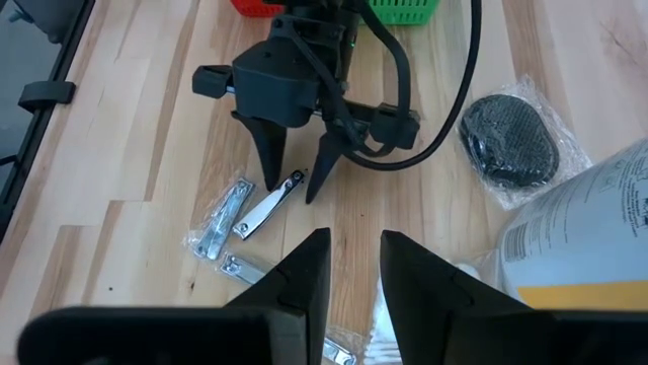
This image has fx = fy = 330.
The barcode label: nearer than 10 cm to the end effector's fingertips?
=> No
